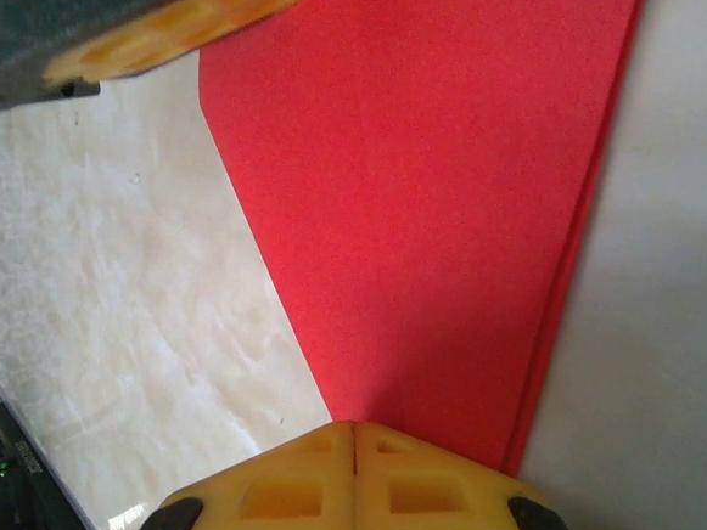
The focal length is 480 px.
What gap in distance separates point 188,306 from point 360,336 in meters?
0.07

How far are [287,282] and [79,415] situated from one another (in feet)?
0.61

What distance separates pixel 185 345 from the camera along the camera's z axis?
0.14m

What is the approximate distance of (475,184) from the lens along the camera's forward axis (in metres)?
0.07

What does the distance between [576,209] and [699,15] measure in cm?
2.4

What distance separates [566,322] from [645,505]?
25 mm

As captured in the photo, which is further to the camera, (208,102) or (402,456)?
(208,102)

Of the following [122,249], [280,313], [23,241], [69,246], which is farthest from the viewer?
[23,241]

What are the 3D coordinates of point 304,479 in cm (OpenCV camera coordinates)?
(-0.7, 3.2, 7.0)

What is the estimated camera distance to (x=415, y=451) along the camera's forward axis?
0.254ft

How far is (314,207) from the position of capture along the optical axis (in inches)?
3.78

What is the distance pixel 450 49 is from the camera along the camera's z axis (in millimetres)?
71

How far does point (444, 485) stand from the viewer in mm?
71

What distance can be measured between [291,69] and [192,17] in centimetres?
3.8

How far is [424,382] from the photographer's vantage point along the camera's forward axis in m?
0.08

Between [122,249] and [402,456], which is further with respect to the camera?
[122,249]

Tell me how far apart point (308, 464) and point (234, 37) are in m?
0.09

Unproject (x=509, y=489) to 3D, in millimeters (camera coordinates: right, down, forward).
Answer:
(22, 31, 66)

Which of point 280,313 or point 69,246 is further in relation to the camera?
point 69,246

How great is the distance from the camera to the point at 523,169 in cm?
6.6

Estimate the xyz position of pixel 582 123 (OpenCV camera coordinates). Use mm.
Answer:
(29, -18, 61)

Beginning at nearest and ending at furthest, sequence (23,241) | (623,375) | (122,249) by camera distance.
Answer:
(623,375) < (122,249) < (23,241)

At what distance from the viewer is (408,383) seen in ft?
0.28
